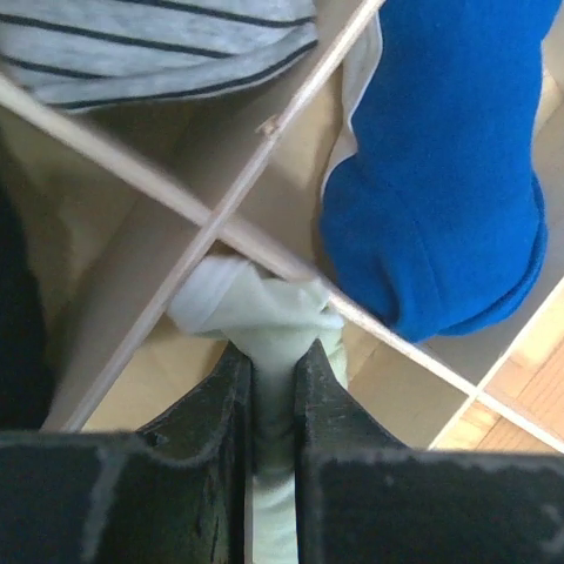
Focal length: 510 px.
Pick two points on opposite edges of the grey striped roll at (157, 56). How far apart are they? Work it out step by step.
Real size ≈ 5.1 cm
Endpoints: (0, 56), (301, 56)
Apparent size = 301 - 0 = 301 px
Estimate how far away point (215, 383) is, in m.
0.104
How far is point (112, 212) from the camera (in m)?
0.136
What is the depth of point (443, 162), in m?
0.123
